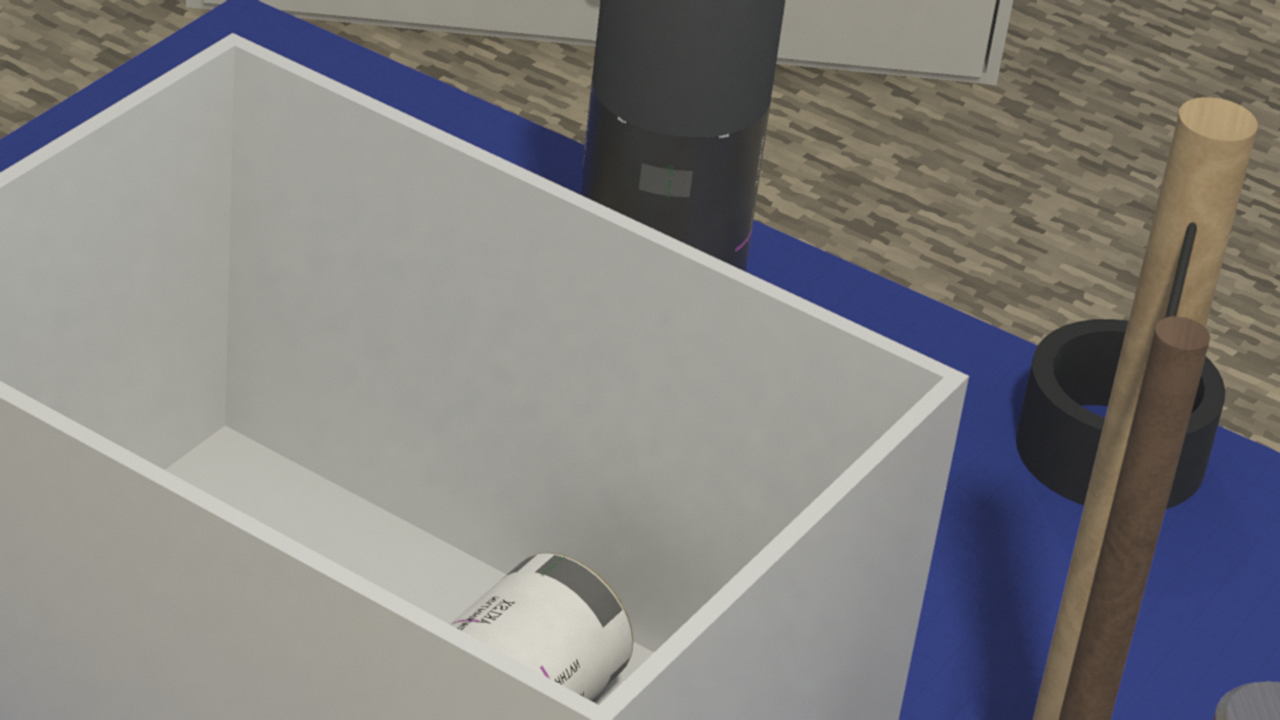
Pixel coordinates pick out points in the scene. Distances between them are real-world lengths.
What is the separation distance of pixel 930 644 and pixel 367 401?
0.935 feet

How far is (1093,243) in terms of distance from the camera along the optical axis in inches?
112.96

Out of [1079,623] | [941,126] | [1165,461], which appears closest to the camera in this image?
[1165,461]

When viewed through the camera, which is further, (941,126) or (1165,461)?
(941,126)

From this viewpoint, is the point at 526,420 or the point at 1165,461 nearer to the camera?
the point at 1165,461

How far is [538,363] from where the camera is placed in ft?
4.56

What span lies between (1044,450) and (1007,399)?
6.8 centimetres

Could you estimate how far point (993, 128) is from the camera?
300.8 centimetres

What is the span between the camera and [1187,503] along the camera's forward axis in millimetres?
1567

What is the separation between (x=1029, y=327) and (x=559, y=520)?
1380mm

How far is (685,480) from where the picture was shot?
1.37 m

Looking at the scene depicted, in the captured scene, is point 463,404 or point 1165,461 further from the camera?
point 463,404

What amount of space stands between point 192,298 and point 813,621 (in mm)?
385

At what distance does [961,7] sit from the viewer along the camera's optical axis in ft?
9.86

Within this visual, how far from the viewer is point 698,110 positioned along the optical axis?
1493 mm

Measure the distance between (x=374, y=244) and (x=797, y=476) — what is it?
22.6 cm

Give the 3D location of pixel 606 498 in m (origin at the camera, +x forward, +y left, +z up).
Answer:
(1.406, 0.015, -0.062)

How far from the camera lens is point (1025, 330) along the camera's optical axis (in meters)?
2.75

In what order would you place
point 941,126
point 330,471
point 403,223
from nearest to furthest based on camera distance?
point 403,223
point 330,471
point 941,126

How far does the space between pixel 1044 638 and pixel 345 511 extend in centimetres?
33.4

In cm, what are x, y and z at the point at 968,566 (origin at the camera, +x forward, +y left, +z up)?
(151.2, -15.7, -9.9)

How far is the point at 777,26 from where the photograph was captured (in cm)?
149.5

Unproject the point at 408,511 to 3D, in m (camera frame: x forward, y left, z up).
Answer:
(1.488, 0.109, -0.071)
